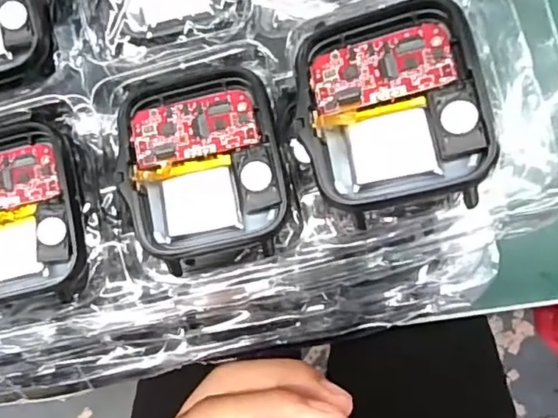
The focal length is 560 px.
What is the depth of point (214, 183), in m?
0.133
